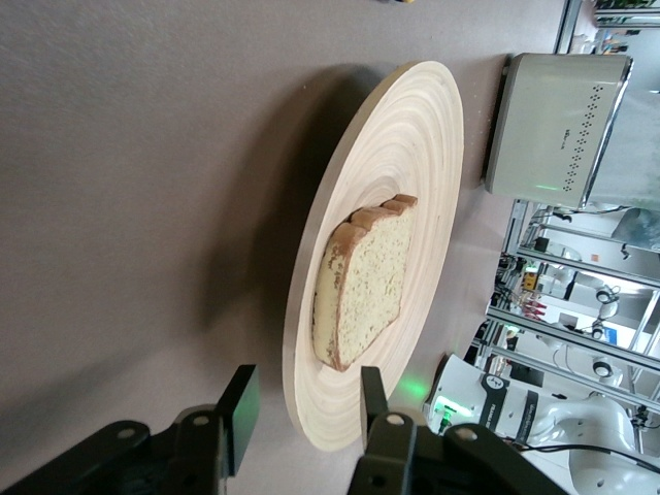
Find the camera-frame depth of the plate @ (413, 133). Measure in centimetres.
Roughly 31.7 cm from the viewpoint.
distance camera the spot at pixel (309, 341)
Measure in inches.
About 9.9 in from the camera.
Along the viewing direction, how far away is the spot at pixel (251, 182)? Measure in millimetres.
Depth: 209 mm.
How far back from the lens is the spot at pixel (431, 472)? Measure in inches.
4.1 in from the camera.
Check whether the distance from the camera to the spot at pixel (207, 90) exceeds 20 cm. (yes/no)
no
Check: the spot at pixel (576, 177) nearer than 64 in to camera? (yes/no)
yes
